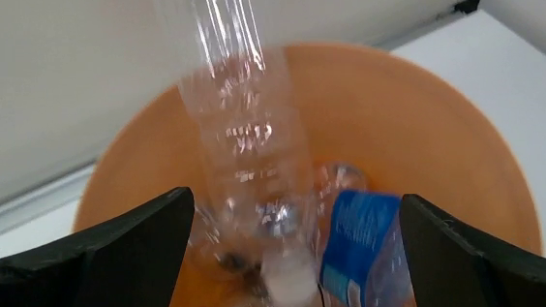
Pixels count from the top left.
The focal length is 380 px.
### Going 50 millimetres along the direction the fingers point: short of the bin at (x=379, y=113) still?
yes

### What side-to-side motion aligns the claw with the bin? Report lengths in millimetres.
55 to the right

